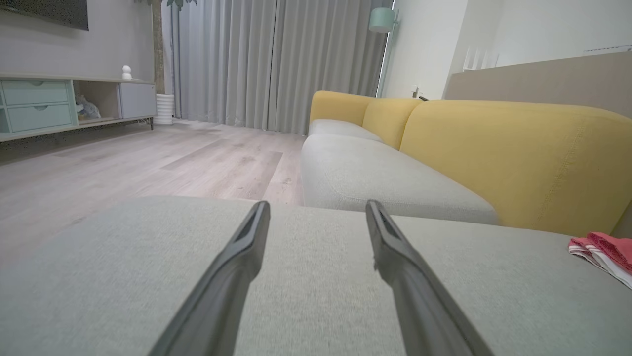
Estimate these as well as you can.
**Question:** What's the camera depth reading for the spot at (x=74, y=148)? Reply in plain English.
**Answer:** The camera's distance to the spot at (x=74, y=148) comes out to 5.5 ft.

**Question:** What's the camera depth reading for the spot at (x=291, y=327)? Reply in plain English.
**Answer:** The camera's distance to the spot at (x=291, y=327) comes out to 0.7 ft.

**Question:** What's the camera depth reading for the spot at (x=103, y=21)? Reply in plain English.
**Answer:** The camera's distance to the spot at (x=103, y=21) comes out to 6.8 ft.

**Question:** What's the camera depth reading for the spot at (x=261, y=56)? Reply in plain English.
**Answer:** The camera's distance to the spot at (x=261, y=56) comes out to 10.9 ft.

